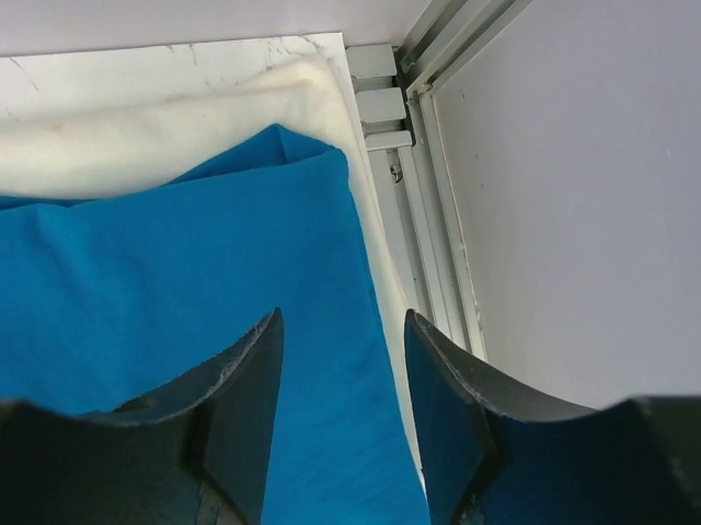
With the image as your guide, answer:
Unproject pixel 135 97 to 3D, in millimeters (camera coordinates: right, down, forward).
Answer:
(-114, -89, 228)

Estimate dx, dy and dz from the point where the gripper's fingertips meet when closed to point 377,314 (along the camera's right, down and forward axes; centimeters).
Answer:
(1.7, 0.5, 7.2)

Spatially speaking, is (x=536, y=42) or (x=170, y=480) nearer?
(x=170, y=480)

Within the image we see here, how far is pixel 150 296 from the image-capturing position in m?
0.194

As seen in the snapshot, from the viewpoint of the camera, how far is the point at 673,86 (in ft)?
0.516

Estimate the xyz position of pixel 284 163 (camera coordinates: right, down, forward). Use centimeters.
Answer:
(-3.3, -5.2, 22.3)

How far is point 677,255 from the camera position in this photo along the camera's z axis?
0.170 m

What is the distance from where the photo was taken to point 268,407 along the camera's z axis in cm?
12.0

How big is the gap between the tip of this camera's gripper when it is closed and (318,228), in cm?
7.8

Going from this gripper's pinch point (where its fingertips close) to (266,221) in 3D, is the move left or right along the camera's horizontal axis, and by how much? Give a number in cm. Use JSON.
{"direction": "left", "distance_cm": 3.8}

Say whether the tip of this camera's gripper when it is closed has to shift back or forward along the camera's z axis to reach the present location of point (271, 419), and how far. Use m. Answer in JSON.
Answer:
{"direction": "back", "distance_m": 0.027}

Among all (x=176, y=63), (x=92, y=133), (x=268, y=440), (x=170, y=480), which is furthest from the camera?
(x=176, y=63)

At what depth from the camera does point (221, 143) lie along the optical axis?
219 mm

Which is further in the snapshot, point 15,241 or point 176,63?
point 176,63

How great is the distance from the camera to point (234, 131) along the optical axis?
22.0 centimetres

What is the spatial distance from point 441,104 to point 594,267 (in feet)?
0.504

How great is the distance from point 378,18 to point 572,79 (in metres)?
0.122

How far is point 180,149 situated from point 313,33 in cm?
11.4

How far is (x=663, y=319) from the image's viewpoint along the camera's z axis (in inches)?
7.11

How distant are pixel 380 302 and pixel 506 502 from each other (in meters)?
0.182

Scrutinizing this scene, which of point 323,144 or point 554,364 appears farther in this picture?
point 554,364

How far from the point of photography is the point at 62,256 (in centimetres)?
18.1

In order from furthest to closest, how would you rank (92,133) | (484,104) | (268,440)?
(484,104), (92,133), (268,440)

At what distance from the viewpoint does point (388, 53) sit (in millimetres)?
288

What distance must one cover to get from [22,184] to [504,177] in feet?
0.822

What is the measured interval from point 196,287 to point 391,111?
177mm

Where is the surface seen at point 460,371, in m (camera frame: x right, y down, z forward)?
(0.024, 0.023, 0.093)
